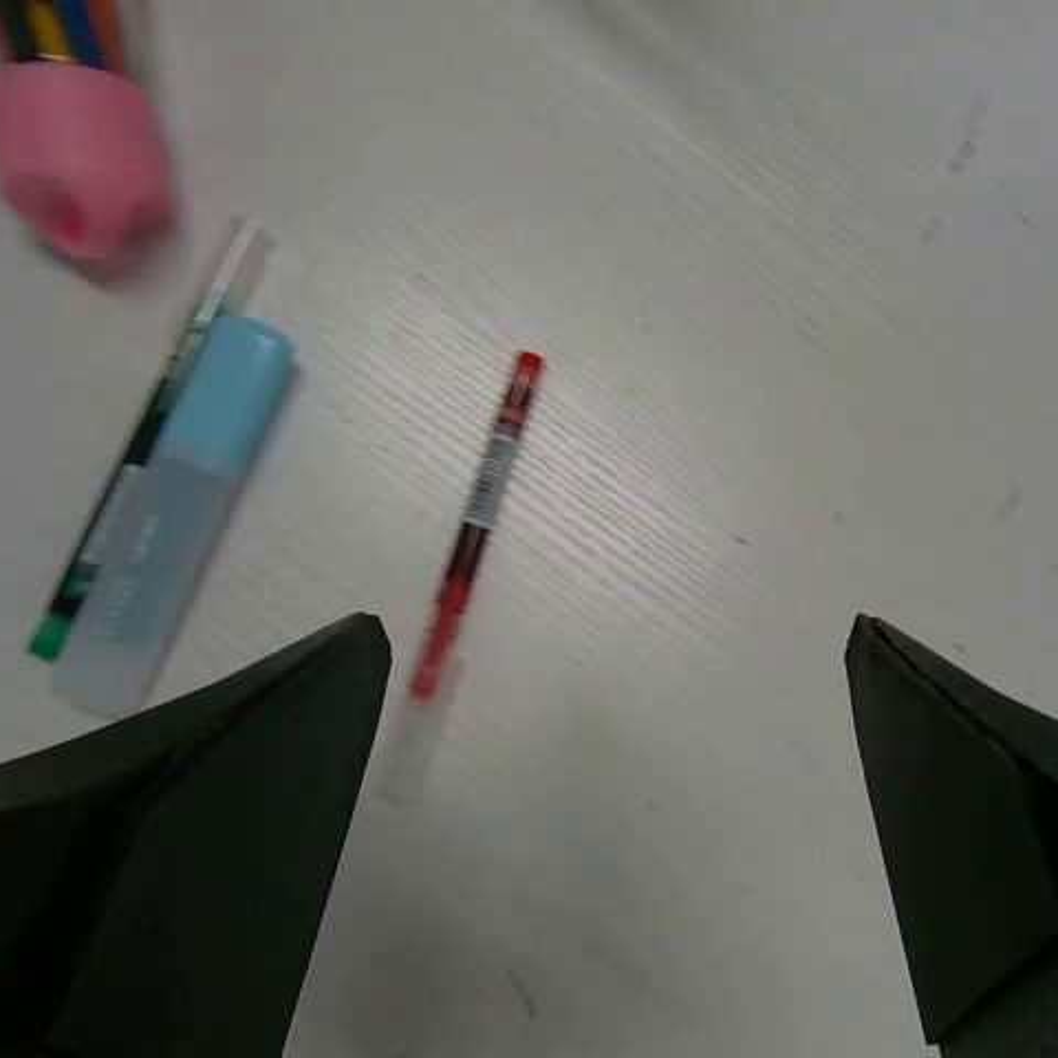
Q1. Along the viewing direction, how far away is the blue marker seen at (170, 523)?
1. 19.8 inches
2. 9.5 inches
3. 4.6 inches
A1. 2

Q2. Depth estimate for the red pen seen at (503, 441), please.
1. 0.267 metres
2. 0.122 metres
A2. 1

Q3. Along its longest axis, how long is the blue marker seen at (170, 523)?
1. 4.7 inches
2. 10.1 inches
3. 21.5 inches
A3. 1

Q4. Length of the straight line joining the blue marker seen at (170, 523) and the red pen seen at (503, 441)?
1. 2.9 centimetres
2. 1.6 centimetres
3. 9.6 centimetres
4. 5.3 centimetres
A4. 3

